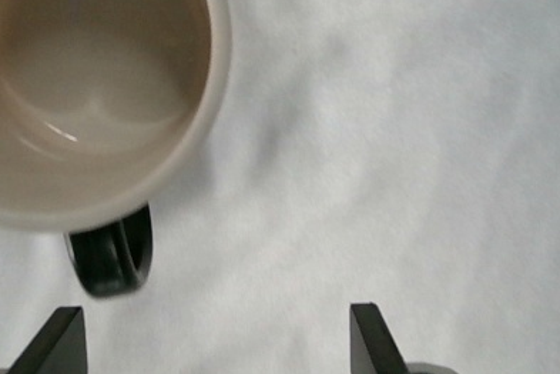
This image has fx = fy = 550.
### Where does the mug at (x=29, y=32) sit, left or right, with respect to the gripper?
The answer is left.

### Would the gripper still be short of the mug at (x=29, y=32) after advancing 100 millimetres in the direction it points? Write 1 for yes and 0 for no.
0

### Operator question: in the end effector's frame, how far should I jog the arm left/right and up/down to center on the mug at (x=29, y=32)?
The gripper should go 75 millimetres to the left and 87 millimetres up.

